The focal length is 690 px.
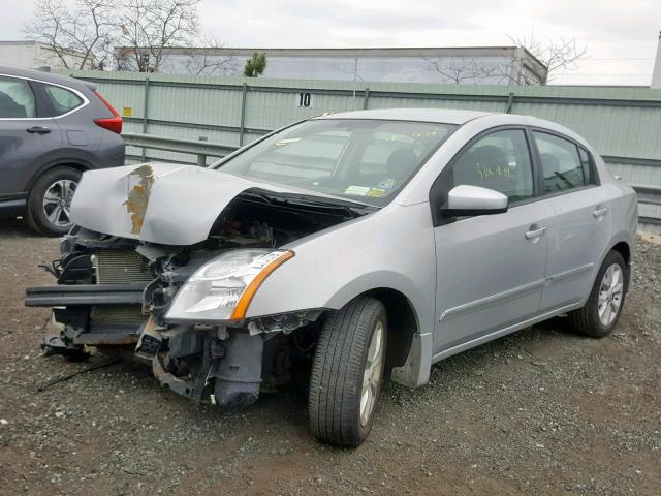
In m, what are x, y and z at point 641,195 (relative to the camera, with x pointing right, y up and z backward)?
(3.54, 0.59, -7.82)

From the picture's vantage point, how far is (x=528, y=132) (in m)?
4.44

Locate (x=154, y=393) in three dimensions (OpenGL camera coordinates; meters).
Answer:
(-0.90, -0.74, -3.51)

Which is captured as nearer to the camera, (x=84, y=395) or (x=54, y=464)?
(x=54, y=464)

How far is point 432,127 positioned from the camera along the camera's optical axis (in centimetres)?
399

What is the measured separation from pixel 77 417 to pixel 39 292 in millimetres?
606

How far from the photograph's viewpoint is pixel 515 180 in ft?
13.8

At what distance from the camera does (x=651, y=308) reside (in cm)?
605

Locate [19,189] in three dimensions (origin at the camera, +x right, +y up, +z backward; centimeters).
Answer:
(-299, 56, -661)

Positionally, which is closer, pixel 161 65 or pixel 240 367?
pixel 240 367

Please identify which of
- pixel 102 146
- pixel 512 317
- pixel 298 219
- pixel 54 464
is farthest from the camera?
pixel 102 146

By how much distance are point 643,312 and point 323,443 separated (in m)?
3.91

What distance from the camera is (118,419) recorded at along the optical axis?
3230 mm

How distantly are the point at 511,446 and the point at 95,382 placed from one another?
213 centimetres

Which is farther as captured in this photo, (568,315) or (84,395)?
(568,315)

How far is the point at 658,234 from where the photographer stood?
10133 millimetres

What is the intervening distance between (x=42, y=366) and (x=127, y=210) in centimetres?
117

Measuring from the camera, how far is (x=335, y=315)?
3029 mm

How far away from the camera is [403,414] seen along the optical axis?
3578 mm

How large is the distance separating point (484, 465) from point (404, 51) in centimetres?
2644

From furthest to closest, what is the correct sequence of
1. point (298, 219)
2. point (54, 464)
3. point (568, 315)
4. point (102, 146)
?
point (102, 146) > point (568, 315) > point (298, 219) > point (54, 464)

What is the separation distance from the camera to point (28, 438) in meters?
2.96

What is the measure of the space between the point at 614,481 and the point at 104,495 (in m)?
2.20
